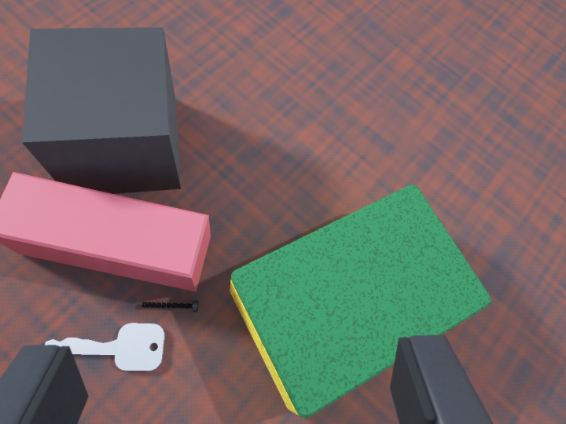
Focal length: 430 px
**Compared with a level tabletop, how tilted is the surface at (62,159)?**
90°

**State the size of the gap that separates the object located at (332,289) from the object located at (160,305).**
0.016 m

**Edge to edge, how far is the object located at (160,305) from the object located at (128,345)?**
0.007 m

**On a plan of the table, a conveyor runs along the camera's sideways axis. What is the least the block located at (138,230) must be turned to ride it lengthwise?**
11°

